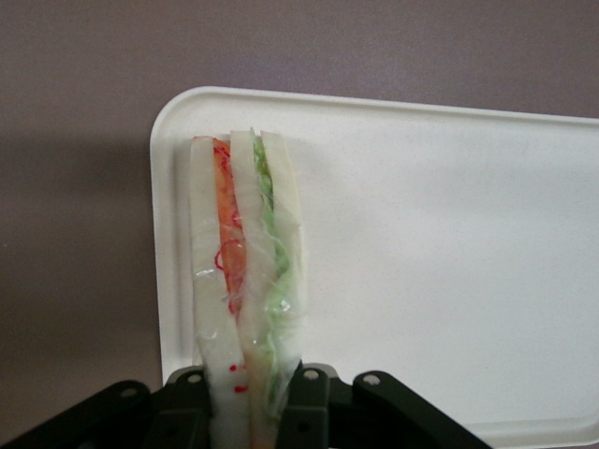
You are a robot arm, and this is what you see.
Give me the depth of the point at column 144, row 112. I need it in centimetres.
approx. 20.2 centimetres
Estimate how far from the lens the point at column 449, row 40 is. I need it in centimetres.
approx. 21.2 centimetres
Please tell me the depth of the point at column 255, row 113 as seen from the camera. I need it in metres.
approx. 0.209 metres
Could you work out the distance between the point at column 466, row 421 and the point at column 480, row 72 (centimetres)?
approx. 26.6 centimetres
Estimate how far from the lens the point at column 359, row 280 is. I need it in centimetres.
approx. 24.7 centimetres
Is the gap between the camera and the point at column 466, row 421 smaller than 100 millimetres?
no
